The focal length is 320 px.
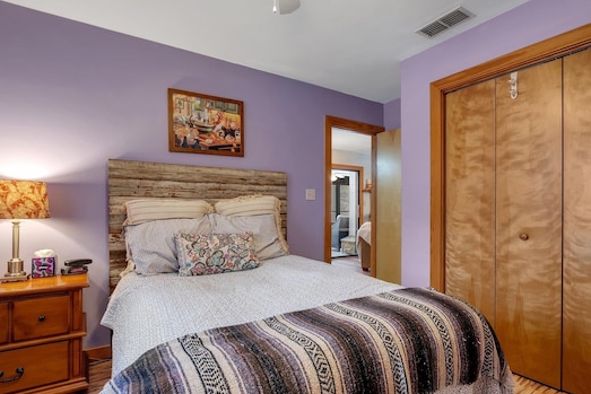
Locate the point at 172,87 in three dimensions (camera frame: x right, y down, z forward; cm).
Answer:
(-102, -91, 269)

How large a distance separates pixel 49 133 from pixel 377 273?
11.6 ft

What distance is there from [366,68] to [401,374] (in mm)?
2759

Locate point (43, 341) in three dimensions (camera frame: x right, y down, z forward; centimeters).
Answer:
(-142, 82, 176)

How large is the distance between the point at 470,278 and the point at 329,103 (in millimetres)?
2275

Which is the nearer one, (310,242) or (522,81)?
(522,81)

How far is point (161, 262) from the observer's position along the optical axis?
202 centimetres

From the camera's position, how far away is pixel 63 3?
2151mm

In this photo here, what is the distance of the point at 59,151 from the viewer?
7.40 feet

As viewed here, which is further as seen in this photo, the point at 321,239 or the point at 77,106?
the point at 321,239

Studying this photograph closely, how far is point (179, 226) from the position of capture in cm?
221

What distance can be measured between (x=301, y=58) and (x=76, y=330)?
8.68 feet

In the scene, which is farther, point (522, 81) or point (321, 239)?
point (321, 239)

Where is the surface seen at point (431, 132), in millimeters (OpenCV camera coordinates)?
(1132, -531, 2641)

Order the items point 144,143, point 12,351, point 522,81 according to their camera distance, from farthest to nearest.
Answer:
point 144,143 → point 522,81 → point 12,351

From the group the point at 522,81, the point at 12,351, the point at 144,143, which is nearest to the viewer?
the point at 12,351

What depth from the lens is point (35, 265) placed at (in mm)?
2009

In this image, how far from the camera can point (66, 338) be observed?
1815 millimetres

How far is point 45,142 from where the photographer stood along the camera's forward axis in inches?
87.3

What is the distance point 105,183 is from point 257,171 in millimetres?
1240

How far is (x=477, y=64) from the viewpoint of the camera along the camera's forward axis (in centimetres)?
234

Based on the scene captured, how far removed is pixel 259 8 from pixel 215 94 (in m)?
0.92

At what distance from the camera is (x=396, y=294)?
1.42m
